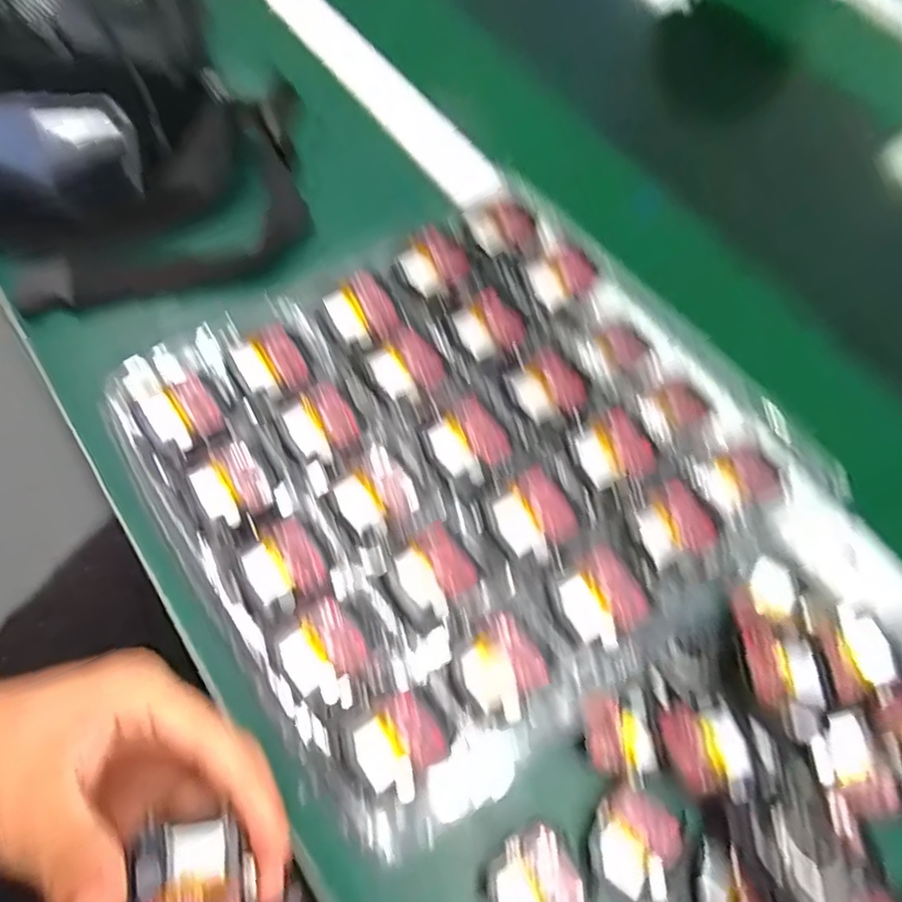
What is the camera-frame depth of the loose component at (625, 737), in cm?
29.8
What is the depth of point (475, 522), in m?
0.316
